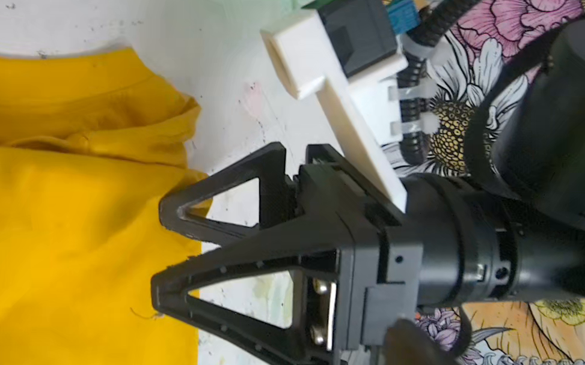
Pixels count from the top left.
> closer to camera: the point at 8,158 or the point at 56,20?
The point at 8,158
> I'm checking: the point at 318,194 further than 0.5 meters from the camera? Return a boolean.
False
> Find the difference in distance from the camera, the point at 481,26 versus the point at 514,128.
Approx. 0.40 meters
> From the camera, how far is the point at 405,310?
Approx. 0.18 meters
> What's the range from the camera to the point at 450,153?
Approx. 0.68 meters
> Estimate the true distance between the point at 514,128 and the point at 56,20.
Approx. 0.21 meters
